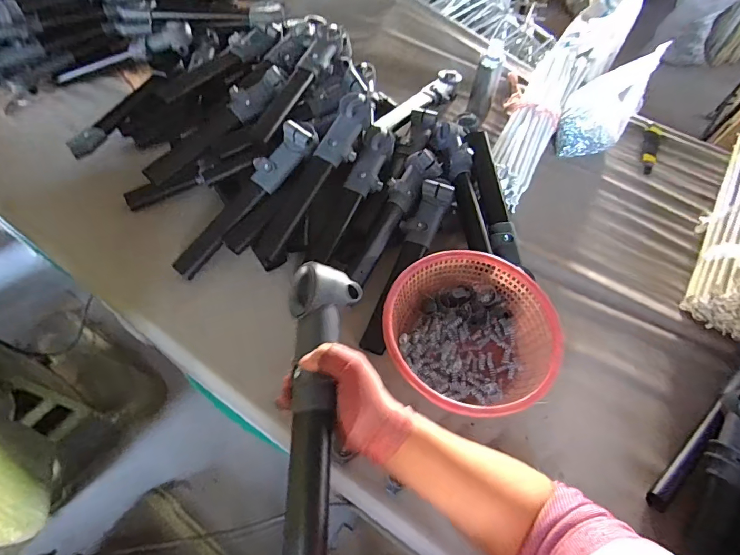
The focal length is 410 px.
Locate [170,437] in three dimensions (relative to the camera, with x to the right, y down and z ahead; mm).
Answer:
(-690, 557, 1483)

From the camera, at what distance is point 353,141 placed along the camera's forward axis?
0.882 m

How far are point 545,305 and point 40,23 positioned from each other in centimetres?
136.6

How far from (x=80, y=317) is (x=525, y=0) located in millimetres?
2730

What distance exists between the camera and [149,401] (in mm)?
1453

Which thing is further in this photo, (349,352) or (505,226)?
(505,226)

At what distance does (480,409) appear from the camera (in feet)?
2.065

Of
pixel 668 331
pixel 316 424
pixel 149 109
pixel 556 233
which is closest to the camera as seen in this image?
pixel 316 424

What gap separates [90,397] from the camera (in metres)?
1.355

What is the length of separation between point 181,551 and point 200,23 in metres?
1.439

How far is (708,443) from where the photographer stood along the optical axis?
0.624 metres

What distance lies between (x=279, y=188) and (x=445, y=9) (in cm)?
144.9

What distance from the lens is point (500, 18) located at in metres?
1.897

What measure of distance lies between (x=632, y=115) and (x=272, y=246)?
996 mm

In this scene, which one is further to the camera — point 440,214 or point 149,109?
point 149,109

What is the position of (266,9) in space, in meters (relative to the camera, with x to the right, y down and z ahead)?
(-0.265, -0.692, 1.084)

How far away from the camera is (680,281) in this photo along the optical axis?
87.8 cm

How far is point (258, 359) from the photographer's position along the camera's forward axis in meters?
0.796

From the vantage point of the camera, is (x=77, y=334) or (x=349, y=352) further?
(x=77, y=334)

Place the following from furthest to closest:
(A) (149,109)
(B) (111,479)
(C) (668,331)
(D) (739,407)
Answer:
(B) (111,479)
(A) (149,109)
(C) (668,331)
(D) (739,407)

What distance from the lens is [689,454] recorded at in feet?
2.055

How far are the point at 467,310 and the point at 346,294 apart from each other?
15.53 inches

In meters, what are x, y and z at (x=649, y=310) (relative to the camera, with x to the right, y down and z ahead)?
(0.592, 0.070, 0.847)
